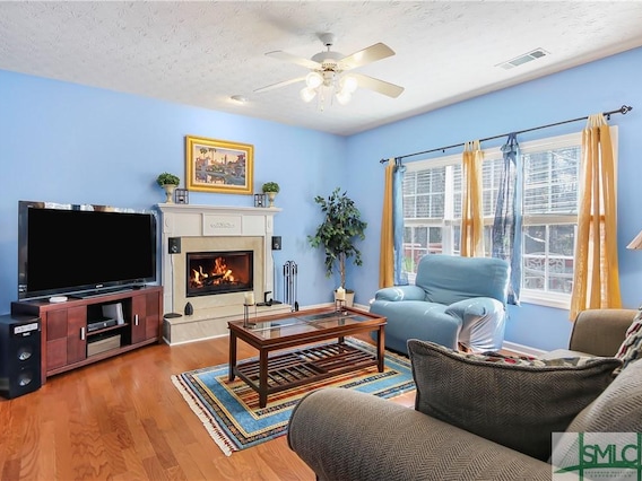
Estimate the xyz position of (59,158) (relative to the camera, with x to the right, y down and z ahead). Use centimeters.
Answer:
(-264, -83, 370)

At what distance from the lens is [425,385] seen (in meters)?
1.08

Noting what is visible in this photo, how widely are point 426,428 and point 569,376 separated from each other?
36 cm

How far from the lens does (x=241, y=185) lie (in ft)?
16.4

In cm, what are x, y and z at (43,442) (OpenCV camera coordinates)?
(-162, 117, 213)

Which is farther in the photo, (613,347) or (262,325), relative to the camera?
(262,325)

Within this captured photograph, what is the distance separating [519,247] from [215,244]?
347cm

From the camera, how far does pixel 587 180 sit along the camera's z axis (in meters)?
3.37

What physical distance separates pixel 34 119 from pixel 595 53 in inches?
201

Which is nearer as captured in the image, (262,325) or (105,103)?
(262,325)

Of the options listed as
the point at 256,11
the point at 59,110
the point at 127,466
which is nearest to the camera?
the point at 127,466

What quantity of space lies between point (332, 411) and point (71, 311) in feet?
9.70

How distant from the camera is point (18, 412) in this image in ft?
8.09

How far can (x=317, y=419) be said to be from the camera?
3.75 ft

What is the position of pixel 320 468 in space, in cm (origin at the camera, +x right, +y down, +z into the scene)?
(0, 68, 112)

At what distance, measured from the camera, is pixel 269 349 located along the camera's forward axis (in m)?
2.60

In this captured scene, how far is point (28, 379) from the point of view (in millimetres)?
2760

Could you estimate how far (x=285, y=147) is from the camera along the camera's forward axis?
17.7ft

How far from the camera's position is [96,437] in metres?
2.19

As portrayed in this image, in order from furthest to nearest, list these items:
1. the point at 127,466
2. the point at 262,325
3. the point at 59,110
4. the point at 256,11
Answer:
1. the point at 59,110
2. the point at 262,325
3. the point at 256,11
4. the point at 127,466

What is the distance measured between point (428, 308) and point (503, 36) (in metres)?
2.31

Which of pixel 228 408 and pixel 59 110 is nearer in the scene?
pixel 228 408

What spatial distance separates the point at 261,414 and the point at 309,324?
2.79 ft
